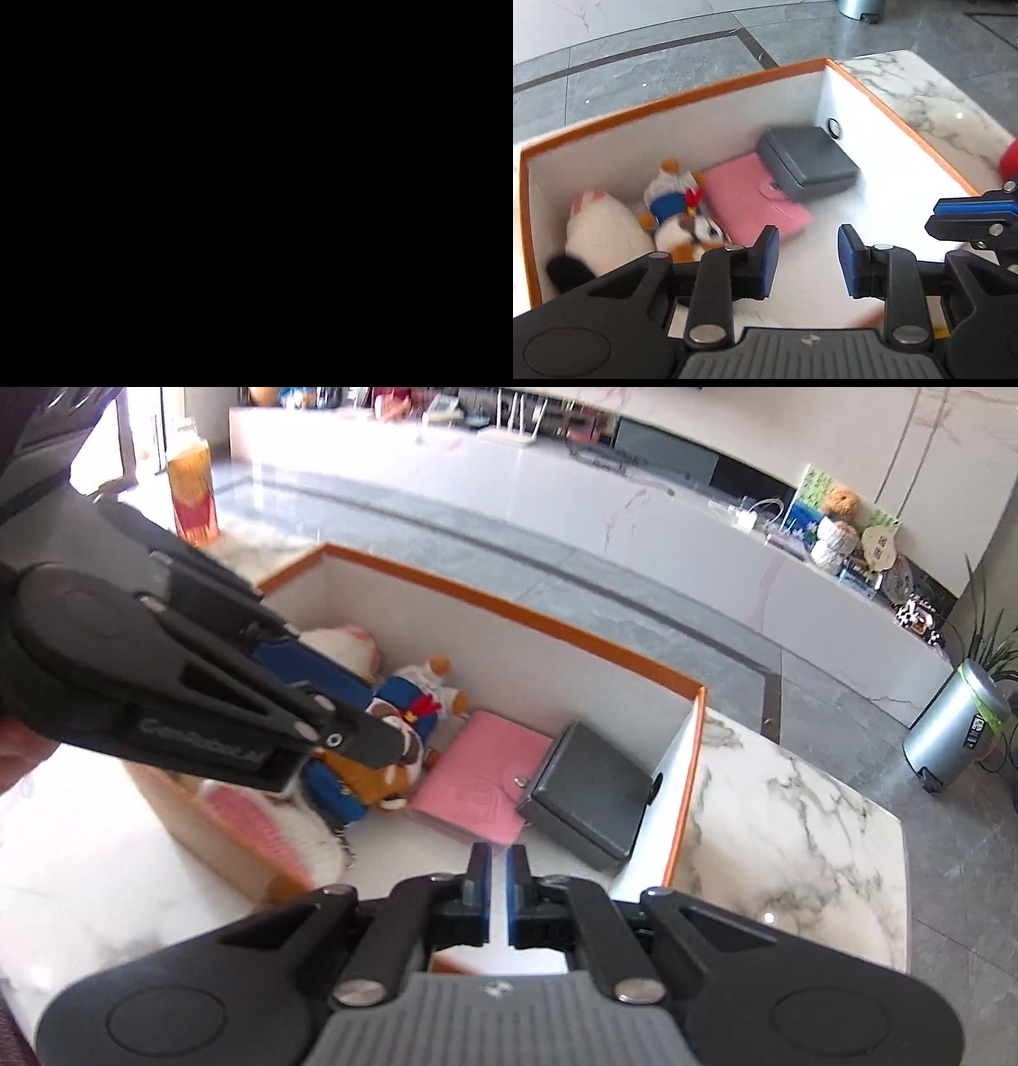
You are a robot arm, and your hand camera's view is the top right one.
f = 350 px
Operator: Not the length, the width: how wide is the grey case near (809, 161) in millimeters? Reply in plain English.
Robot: The real width of the grey case near (809, 161) is roughly 88 mm.
